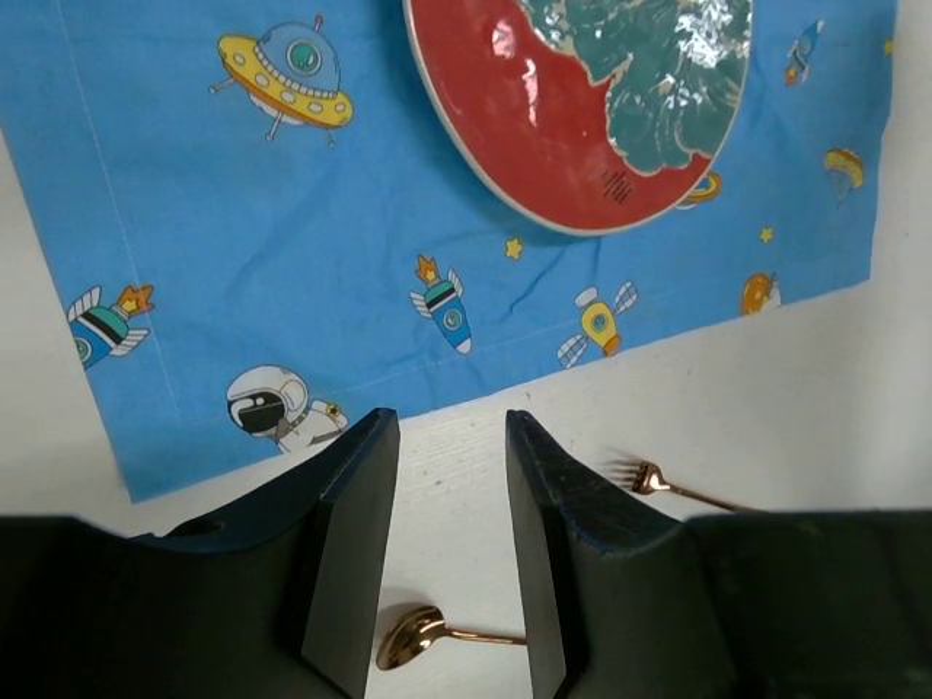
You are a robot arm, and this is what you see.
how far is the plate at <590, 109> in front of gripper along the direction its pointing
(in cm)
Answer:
21.1 cm
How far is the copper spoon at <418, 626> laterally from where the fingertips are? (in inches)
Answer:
left 0.9 in
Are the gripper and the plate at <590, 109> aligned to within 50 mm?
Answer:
nope
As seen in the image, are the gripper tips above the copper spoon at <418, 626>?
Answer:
yep
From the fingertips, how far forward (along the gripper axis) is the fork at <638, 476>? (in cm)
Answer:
10.2 cm
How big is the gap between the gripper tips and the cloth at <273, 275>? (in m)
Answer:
0.145 m
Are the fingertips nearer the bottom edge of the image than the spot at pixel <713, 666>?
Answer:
nope
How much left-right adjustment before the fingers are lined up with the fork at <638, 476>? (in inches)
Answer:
right 4.8 in
